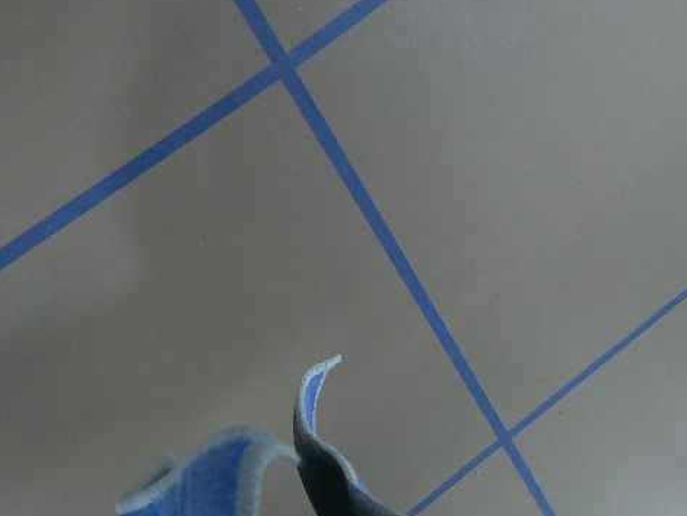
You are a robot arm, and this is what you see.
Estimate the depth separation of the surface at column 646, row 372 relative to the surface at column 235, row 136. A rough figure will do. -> 26 cm
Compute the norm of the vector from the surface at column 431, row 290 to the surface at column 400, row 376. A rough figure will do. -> 7 cm
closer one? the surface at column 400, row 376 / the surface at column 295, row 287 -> the surface at column 295, row 287
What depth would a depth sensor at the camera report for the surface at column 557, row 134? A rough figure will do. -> 49 cm
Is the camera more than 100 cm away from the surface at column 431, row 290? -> nope
